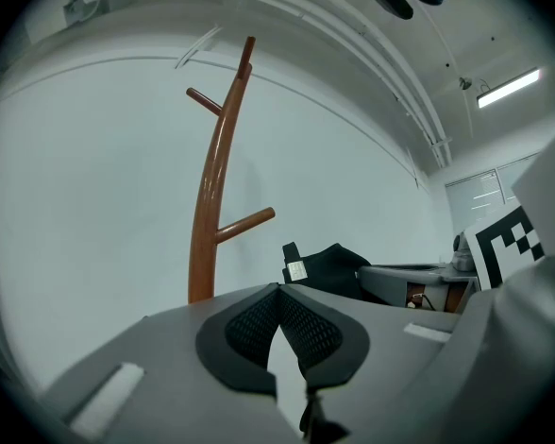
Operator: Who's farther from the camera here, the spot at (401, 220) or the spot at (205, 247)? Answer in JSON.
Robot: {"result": "spot at (401, 220)"}
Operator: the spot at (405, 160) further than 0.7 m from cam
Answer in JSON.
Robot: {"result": true}
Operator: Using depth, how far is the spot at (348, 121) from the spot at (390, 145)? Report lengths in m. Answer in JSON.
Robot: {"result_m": 0.666}
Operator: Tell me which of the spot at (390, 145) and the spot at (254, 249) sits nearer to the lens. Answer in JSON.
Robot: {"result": "spot at (254, 249)"}
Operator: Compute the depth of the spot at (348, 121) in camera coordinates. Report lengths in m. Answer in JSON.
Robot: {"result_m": 0.770}
